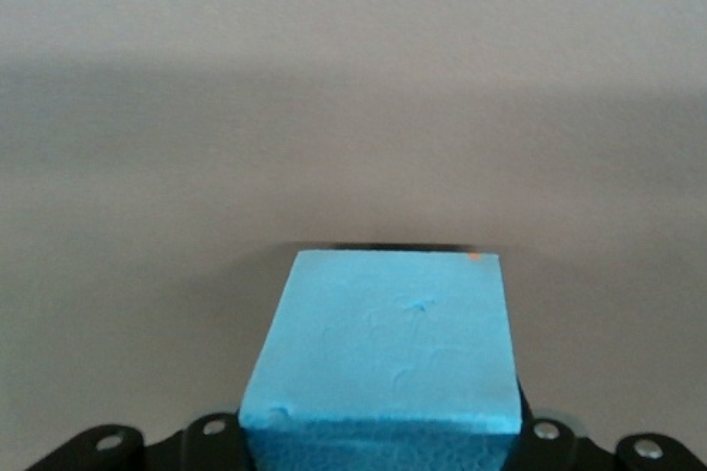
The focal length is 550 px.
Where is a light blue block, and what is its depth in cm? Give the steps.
Location: (383, 409)
Endpoints: (249, 386), (517, 386)
Apparent size = 517 - 249 = 268 px
Actual size ≈ 5.8 cm
Depth = focal length · actual size / apparent size = 550 · 5.8 / 268 = 11.9 cm
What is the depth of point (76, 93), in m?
0.151
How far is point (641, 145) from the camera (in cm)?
15.9
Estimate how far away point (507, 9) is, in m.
0.145
